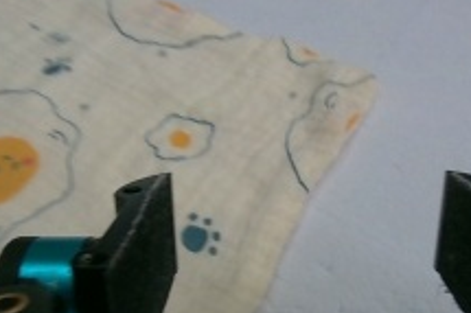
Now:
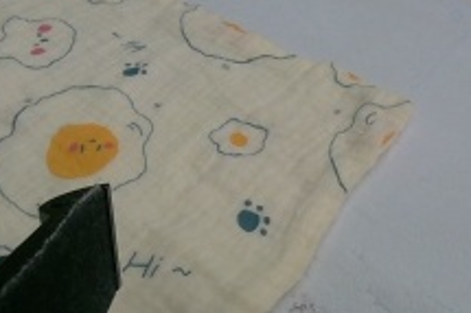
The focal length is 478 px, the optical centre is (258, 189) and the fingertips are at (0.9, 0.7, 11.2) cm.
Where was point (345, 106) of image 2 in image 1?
[301, 88]
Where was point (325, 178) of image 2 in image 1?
[282, 177]
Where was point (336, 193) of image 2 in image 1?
[296, 194]
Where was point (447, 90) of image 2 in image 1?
[416, 59]
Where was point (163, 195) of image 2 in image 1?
[92, 217]
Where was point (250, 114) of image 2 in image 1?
[193, 108]
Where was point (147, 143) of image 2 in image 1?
[73, 154]
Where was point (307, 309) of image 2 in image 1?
out of view
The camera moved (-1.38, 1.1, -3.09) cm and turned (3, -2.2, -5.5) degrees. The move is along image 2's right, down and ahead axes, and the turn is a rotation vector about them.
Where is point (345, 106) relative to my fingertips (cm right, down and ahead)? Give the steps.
Match in image 1: (301, 88)
Lens distortion: small
Corrected for the turn = (301, 88) rotated by (-3, 2.2, 5.5) degrees = (327, 119)
Disparity in x = 327 - 345 = -18 px
Pixels from centre = 327 - 258 = 69 px
Depth = (focal length * move right - pixels from centre * move ahead) / disparity = (478 * (-1.38) - 69 * (-3.09)) / (-18) = (-659.64 - (-213.21)) / (-18) = -446.43 / (-18) = 24.8 cm
Right of the camera = (x - centre x) * depth / focal length = (345 - 258) * 24.8 / 478 = 4.5 cm
Down from the camera = (y - centre y) * depth / focal length = (106 - 189) * 24.8 / 478 = -4.3 cm
From the fingertips = (right, down, depth) - fingertips = (4.5, -4.3, 24.8) - (0.9, 0.7, 11.2) = (3.6, -5.0, 13.6) cm
Between the fingers? no
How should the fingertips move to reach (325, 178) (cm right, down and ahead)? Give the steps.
Match in image 1: (282, 177)
Lens distortion: small
Corrected for the turn = (282, 177) rotated by (-3, 2.2, 5.5) degrees = (300, 205)
Disparity in y = 205 - 178 = 27 px
Pixels from centre = 205 - 189 = 16 px
Depth = (focal length * move down - pixels from centre * move ahead) / disparity = (478 * 1.1 - 16 * (-3.09)) / 27 = (525.8 - (-49.44)) / 27 = 575.24 / 27 = 21.3 cm
Right of the camera = (x - centre x) * depth / focal length = (325 - 258) * 21.3 / 478 = 3.0 cm
Down from the camera = (y - centre y) * depth / focal length = (178 - 189) * 21.3 / 478 = -0.5 cm
From the fingertips = (right, down, depth) - fingertips = (3.0, -0.5, 21.3) - (0.9, 0.7, 11.2) = (2.1, -1.2, 10.1) cm
Between the fingers? no
